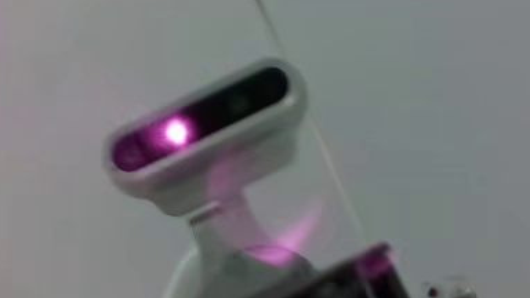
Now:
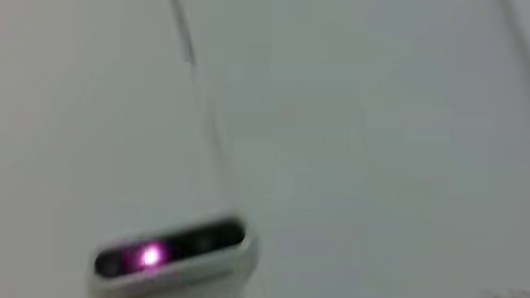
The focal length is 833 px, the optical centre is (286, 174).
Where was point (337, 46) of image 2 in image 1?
out of view
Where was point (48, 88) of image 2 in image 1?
out of view
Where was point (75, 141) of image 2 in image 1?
[110, 23]
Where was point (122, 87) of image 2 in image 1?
out of view
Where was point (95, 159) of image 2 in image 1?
[134, 38]
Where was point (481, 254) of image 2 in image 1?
out of view
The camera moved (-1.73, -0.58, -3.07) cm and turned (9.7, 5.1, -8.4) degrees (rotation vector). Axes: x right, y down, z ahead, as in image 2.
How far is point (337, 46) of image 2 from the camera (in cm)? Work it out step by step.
In image 1: out of view, so can't triangulate
Depth: about 91.9 cm
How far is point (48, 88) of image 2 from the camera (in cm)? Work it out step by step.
In image 1: out of view, so can't triangulate
Depth: about 88.3 cm
